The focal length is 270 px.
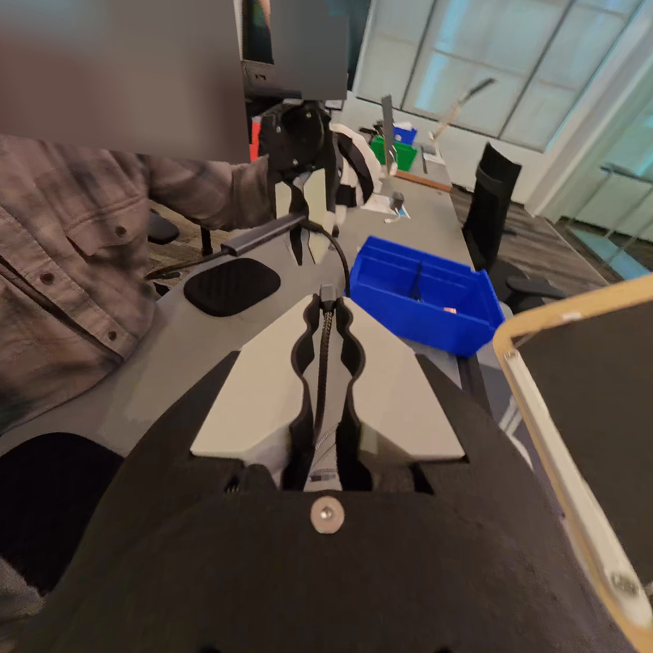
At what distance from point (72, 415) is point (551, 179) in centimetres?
576.9

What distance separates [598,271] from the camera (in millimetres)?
3159

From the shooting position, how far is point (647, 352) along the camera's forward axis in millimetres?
254

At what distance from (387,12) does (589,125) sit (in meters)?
3.076

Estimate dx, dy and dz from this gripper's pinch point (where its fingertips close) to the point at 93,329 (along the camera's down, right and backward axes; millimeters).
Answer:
(18, -276, -172)

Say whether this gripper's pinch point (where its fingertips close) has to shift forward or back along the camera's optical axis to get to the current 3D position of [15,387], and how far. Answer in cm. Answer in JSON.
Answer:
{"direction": "forward", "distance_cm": 12.7}

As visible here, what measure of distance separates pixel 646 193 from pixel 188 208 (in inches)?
229.10

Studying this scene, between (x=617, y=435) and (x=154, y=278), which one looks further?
(x=154, y=278)

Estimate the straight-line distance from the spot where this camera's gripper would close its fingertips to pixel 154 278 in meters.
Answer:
0.337

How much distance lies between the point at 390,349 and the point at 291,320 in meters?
0.041

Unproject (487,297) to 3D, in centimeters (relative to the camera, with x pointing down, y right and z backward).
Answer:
(-6.2, 33.9, -57.9)

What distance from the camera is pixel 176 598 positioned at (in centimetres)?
4.0

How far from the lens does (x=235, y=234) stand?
37.29 inches

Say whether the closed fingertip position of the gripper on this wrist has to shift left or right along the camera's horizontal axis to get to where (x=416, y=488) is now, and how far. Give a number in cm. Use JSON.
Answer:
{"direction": "right", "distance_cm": 1.9}

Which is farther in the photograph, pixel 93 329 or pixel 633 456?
pixel 93 329

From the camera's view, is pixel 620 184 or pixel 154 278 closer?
pixel 154 278

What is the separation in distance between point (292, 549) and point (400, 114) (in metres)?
5.400

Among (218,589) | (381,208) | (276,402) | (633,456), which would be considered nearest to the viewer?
(218,589)

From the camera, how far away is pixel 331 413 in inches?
16.08

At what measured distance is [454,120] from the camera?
160.96 inches

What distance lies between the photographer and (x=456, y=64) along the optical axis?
3.739 meters

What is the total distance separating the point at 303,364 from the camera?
0.343ft

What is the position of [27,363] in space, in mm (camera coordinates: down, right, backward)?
(37, -302, -277)

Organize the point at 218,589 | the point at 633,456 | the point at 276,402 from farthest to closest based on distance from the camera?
the point at 633,456 → the point at 276,402 → the point at 218,589

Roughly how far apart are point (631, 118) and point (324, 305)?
5.716 m

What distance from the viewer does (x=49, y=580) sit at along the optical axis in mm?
227

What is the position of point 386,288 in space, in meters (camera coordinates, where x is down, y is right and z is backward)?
(-0.095, 0.150, -0.681)
